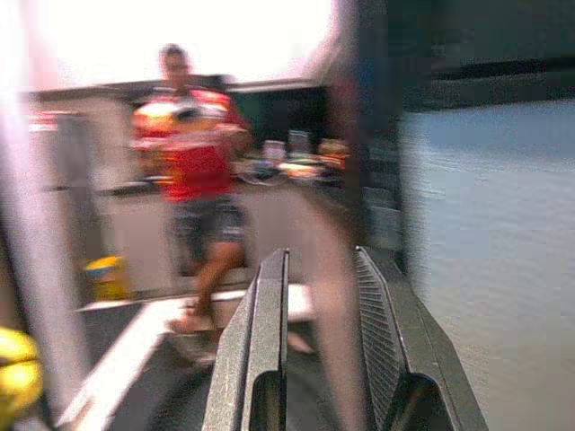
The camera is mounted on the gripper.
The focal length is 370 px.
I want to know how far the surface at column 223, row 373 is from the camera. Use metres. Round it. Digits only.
0.07

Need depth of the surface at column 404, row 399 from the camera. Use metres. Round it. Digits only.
0.07

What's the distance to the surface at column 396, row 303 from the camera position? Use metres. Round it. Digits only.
0.08

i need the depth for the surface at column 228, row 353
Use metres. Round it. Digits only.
0.07

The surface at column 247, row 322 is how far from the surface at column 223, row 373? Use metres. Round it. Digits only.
0.01

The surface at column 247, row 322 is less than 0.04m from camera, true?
no

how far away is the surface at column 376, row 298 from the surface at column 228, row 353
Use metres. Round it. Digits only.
0.04

